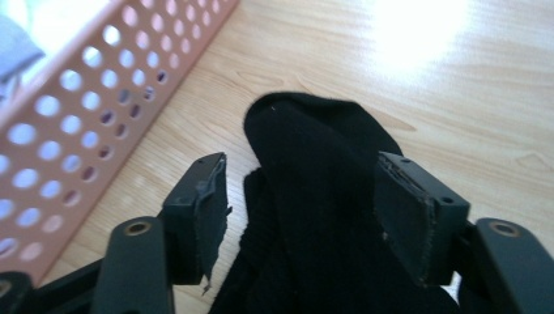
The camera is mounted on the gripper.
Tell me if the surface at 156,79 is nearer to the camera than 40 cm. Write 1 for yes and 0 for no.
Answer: 1
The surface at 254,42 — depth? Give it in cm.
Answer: 22.9 cm or so.
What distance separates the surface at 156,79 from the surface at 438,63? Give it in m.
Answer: I get 0.205 m.
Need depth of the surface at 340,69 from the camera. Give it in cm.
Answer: The camera is 21.5 cm from the surface at 340,69.
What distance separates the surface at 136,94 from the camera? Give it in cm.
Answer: Around 17.1 cm.
